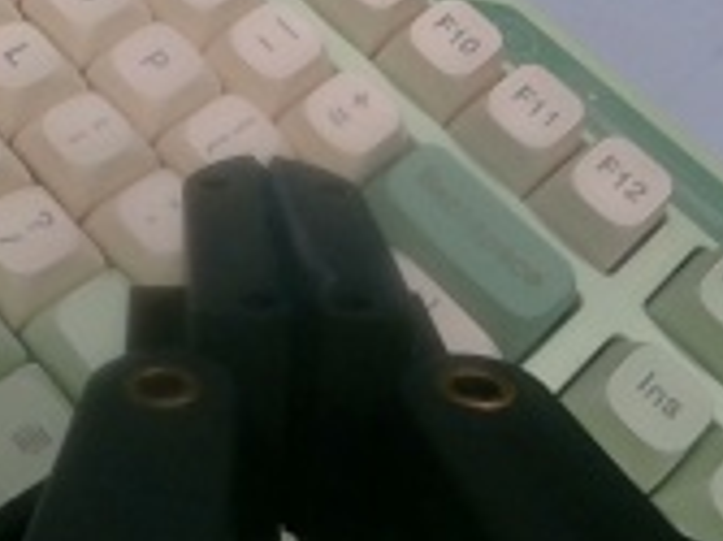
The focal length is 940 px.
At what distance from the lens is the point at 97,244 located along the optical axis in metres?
0.140

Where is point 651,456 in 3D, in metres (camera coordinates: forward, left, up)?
(0.149, -0.041, -0.027)

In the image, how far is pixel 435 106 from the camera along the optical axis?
0.172 m

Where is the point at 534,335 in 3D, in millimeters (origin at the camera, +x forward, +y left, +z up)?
(157, -26, -10)

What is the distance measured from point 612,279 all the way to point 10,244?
0.100 m

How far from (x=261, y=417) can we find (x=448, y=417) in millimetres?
16

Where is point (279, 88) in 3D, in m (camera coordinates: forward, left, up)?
(0.160, 0.014, 0.031)

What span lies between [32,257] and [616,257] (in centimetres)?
9.7

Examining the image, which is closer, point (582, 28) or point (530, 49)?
point (530, 49)

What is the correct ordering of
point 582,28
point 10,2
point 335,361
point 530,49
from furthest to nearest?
point 582,28 → point 530,49 → point 10,2 → point 335,361

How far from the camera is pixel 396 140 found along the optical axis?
0.532ft

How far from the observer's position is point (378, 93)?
0.163m

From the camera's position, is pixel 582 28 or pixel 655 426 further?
pixel 582 28

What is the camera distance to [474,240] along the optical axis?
15.6cm

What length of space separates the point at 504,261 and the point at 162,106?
0.199 ft

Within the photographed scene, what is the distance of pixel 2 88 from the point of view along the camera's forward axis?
0.473 feet

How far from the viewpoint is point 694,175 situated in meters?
0.186

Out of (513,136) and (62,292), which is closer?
(62,292)

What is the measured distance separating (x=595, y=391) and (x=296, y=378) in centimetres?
8.3

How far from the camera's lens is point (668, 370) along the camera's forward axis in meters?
0.154

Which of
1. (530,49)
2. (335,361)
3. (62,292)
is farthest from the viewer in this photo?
(530,49)

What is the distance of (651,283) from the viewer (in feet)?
0.562

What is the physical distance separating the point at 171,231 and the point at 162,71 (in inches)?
1.23
